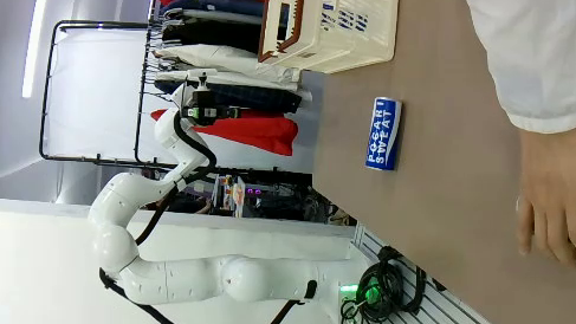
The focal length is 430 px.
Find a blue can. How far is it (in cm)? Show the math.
Position in the image: (383, 135)
Opposite edges: (380, 170), (389, 98)
Size in the image = sqrt((389 - 380)^2 + (170 - 98)^2) = 73 px
Real size: about 13.2 cm
Distance = focal length * real size / size in the image = 430 * 13.2 / 73 = 77.8 cm
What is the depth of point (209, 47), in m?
1.940
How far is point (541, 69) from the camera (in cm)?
26.0
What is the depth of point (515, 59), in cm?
27.3
